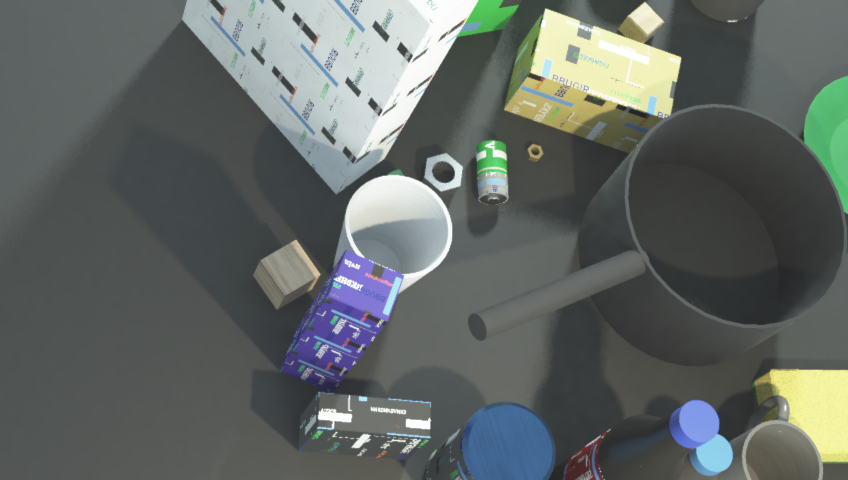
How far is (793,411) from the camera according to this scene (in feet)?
4.391

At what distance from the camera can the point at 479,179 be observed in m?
1.366

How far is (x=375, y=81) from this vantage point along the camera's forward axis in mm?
1176

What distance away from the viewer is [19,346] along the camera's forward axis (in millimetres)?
1222

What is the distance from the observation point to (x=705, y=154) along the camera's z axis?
141.8cm

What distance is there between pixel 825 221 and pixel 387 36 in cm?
45.5

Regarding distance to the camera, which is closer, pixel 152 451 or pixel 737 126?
pixel 152 451

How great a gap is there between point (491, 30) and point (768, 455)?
45.1 cm

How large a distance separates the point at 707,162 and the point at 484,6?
0.812ft

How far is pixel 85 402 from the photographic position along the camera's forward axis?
122.0cm

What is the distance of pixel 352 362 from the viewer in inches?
47.33

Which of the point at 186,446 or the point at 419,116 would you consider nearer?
the point at 186,446

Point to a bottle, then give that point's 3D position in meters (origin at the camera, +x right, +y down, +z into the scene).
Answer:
(643, 447), at (0.158, 0.150, 1.142)

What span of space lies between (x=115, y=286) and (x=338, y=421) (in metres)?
0.218

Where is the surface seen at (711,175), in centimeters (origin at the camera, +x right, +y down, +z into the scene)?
(26.3, -5.9, 144.5)

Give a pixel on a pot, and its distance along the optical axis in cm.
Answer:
(704, 237), 141.9 cm

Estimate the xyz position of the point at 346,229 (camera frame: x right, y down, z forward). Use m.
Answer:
(-0.060, -0.008, 1.219)

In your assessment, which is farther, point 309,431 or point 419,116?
point 419,116

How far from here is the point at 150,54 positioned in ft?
4.406
